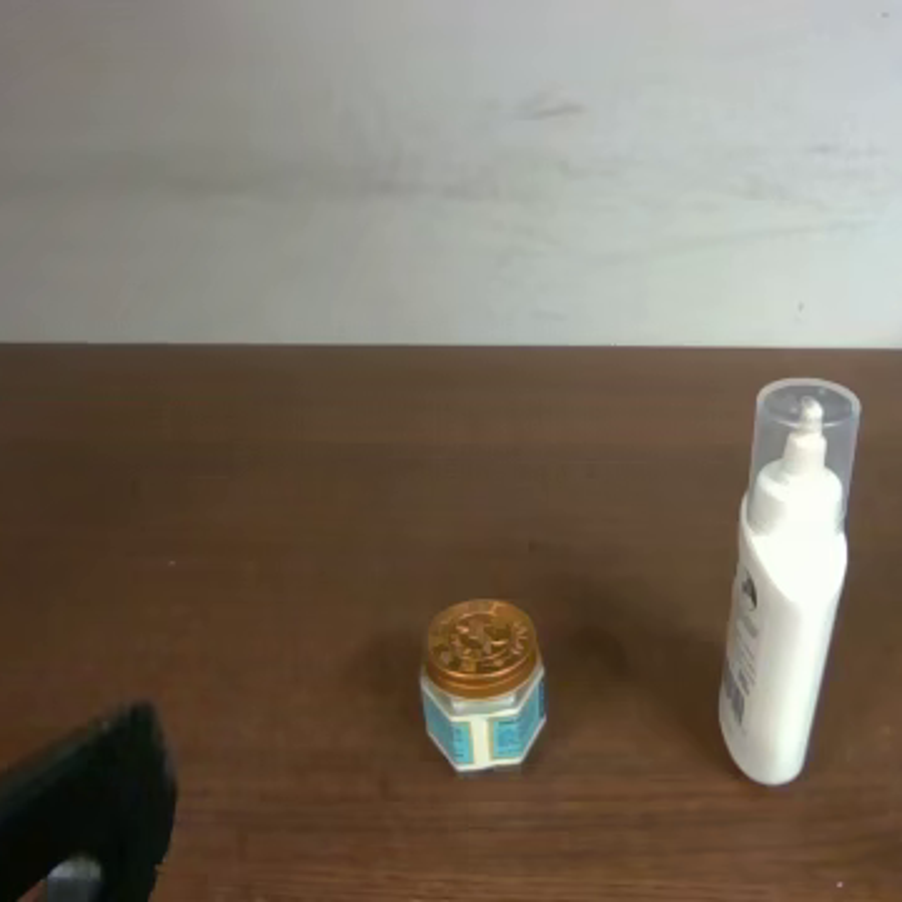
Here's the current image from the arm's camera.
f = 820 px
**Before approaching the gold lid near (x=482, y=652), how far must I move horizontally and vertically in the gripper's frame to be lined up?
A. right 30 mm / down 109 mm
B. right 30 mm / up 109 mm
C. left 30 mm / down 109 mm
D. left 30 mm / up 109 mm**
C

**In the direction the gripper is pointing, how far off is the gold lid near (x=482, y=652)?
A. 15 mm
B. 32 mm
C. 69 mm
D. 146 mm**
D

